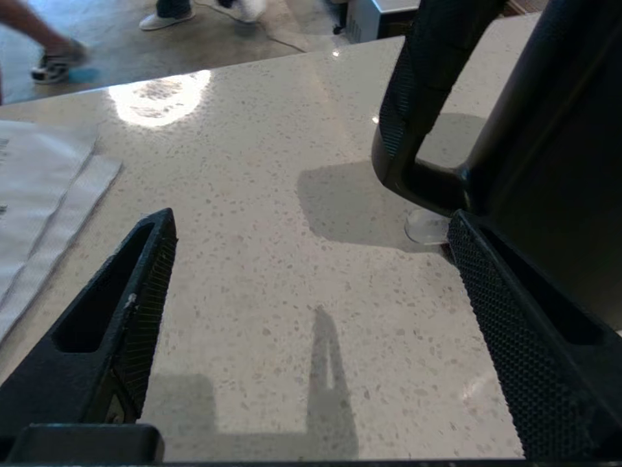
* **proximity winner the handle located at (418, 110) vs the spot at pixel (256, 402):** the handle located at (418, 110)
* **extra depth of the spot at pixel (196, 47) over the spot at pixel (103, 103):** 1.44 m
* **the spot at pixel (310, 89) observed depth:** 0.36 m
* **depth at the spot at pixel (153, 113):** 0.34 m
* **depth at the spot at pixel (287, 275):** 0.26 m
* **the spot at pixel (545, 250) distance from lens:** 0.22 m
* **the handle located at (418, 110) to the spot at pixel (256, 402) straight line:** 0.16 m
